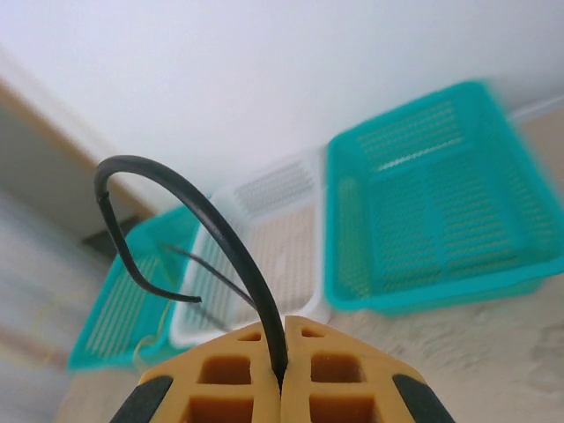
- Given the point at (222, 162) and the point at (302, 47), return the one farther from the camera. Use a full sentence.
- For the point at (222, 162) versus the point at (302, 47), the deeper object is the point at (222, 162).
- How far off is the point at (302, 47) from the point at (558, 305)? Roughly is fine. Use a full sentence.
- The distance from the point at (558, 305) to the point at (302, 47) is 51 centimetres.
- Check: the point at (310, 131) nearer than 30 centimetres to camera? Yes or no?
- no
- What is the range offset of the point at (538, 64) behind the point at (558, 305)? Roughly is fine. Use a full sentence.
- Subtracting the depth of the point at (558, 305) from that of the point at (538, 64) gives 20 centimetres.
